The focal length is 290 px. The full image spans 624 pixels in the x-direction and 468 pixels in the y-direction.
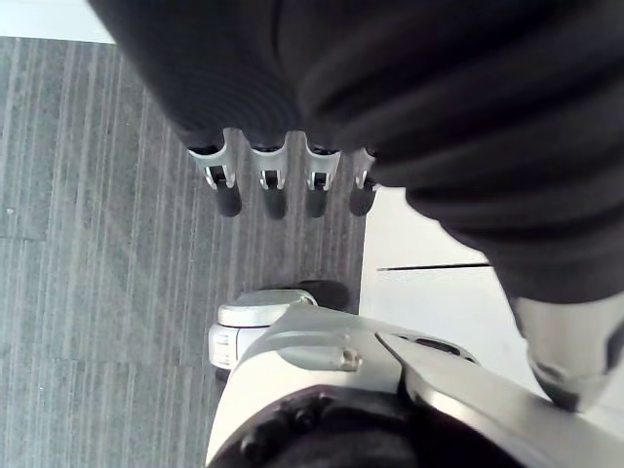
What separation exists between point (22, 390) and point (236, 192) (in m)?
0.698

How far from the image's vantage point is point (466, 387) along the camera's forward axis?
7.7 cm

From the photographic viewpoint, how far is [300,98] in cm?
7.5

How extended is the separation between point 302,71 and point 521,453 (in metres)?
0.094

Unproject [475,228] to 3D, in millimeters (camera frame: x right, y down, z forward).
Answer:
(37, -3, 72)

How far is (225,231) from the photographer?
56.3 centimetres

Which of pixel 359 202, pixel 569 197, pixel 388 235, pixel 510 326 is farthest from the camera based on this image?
pixel 388 235

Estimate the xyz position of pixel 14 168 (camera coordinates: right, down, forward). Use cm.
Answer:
(-56.2, -13.5, 53.3)

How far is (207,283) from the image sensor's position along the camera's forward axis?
562 mm

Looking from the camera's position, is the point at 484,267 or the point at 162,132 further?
the point at 162,132

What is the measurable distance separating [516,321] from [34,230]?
0.738m

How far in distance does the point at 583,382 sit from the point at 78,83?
2.515ft

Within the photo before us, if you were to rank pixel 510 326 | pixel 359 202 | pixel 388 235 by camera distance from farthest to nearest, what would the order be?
1. pixel 388 235
2. pixel 510 326
3. pixel 359 202

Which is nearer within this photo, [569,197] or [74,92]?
[569,197]

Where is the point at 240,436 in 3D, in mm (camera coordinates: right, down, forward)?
(-19, 45, 69)

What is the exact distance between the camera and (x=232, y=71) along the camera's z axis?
70mm

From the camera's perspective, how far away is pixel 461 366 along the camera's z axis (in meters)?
0.090

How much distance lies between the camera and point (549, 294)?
2.76 inches

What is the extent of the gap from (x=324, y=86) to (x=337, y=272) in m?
0.525

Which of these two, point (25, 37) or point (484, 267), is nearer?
point (484, 267)

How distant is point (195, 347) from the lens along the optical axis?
0.564 metres

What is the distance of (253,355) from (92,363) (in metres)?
0.631

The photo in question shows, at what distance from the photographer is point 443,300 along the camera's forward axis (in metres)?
0.315
